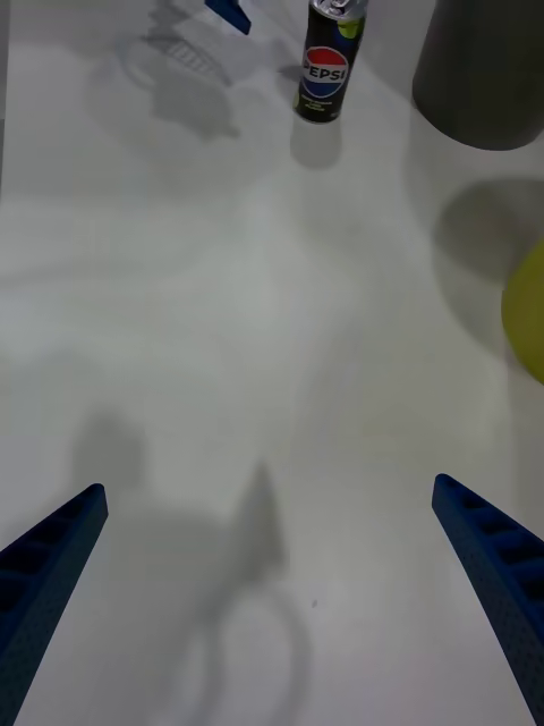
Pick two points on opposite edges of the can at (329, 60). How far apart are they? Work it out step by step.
Real size ~ 4.7 cm
Endpoints: (303, 56), (352, 64)
Size in pixels = sqrt((352 - 303)**2 + (64 - 56)**2) = 50 px
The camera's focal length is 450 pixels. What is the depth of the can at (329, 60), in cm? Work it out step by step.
Depth = focal length * real size / size in pixels = 450 * 4.7 / 50 = 42.3 cm
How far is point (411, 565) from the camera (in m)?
0.31
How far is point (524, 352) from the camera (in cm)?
37.7
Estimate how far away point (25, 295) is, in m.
0.35
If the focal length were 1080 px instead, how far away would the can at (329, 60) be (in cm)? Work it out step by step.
Depth = focal length * real size / size in pixels = 1080 * 4.7 / 50 = 101.5 cm
